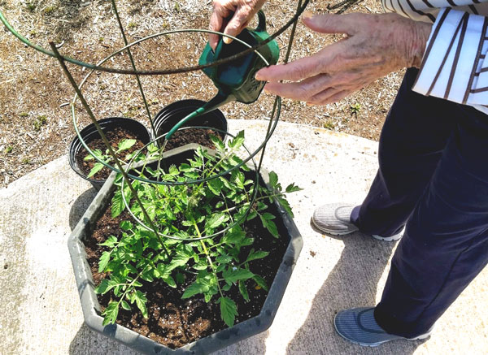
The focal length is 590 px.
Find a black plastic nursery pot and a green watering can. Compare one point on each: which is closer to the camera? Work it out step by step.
Black plastic nursery pot: at (94, 135), depth ~ 143.8 cm
Green watering can: at (236, 69), depth ~ 92.6 cm
Compare the depths: 92.6 < 143.8
Answer: green watering can
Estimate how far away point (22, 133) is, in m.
1.641
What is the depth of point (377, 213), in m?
1.301
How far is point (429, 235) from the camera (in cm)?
99.1
